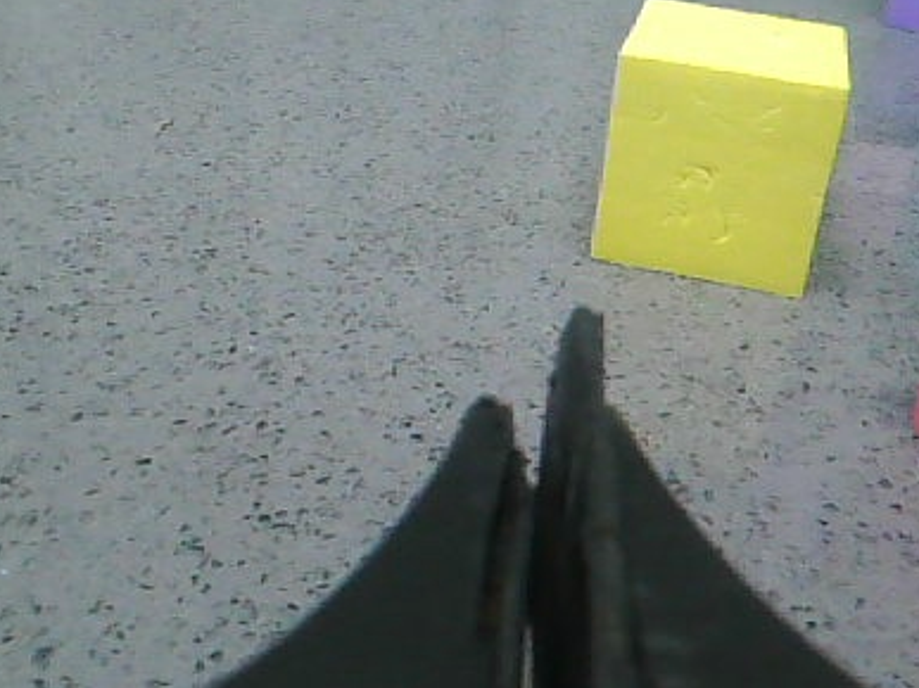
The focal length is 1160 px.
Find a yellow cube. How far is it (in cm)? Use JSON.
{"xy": [720, 141], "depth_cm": 30.6}
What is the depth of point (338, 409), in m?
0.25
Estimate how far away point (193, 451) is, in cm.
23.6
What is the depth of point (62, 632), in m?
0.19
